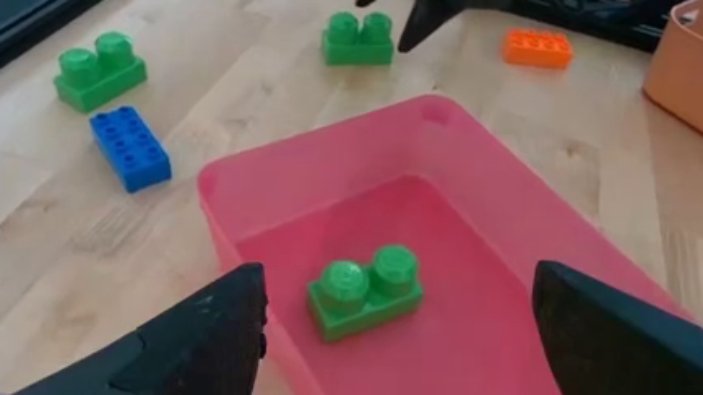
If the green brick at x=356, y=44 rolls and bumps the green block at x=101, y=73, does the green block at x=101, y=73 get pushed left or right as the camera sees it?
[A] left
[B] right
[A] left
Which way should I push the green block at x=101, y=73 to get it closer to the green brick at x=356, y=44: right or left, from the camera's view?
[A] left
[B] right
[B] right
